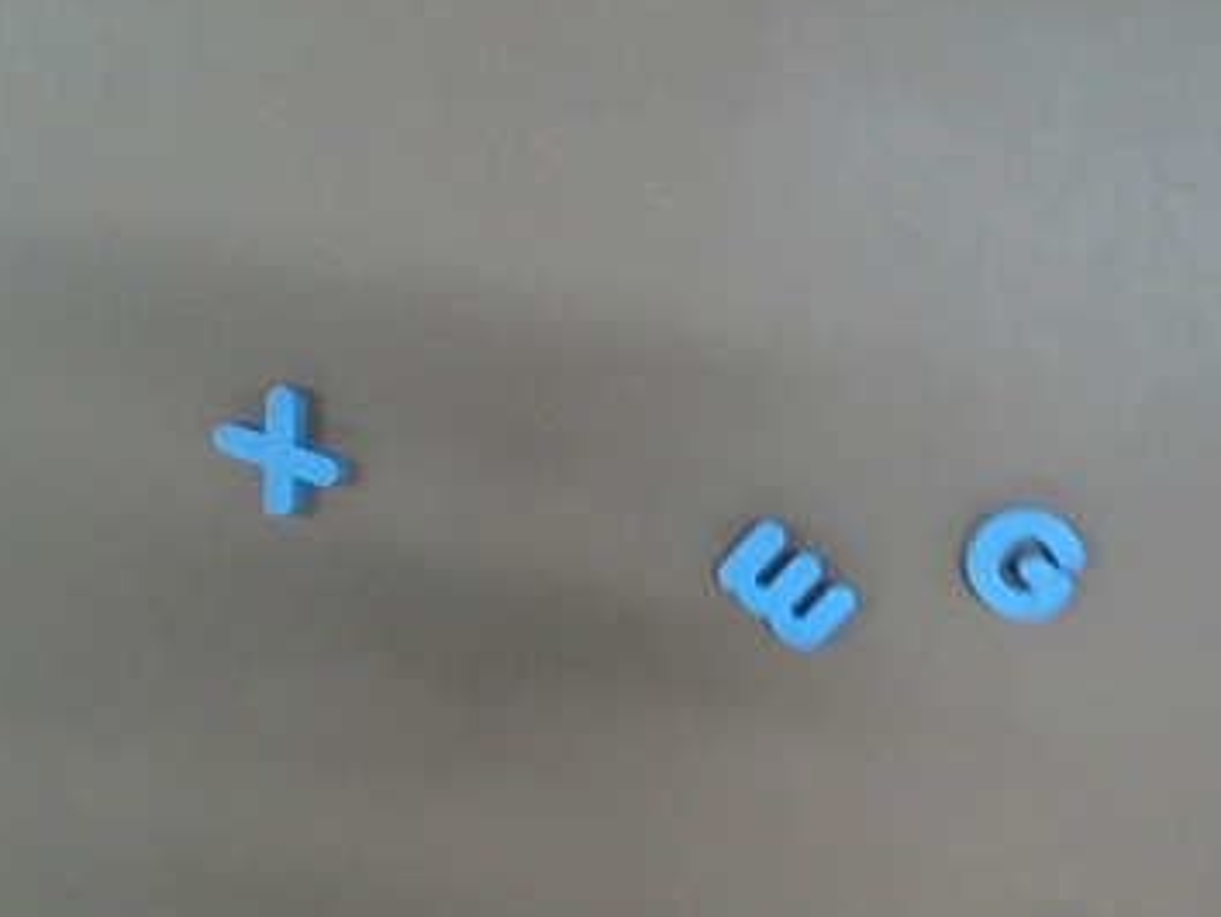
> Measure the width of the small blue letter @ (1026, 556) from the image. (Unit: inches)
1.2 inches.
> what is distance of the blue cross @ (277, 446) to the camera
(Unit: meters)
0.384 meters.
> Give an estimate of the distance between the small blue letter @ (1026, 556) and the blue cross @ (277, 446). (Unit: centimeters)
21.6 centimeters.
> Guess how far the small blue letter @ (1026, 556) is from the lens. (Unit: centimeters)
37.6 centimeters.
